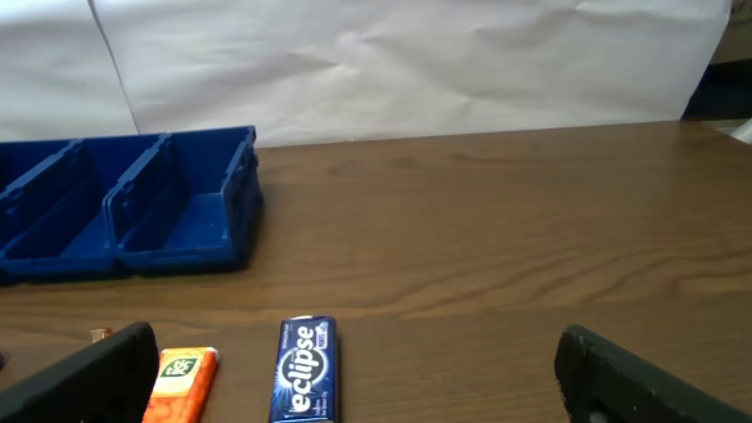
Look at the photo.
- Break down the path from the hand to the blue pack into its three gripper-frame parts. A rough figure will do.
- 36 millimetres left, then 146 millimetres down, then 104 millimetres forward.
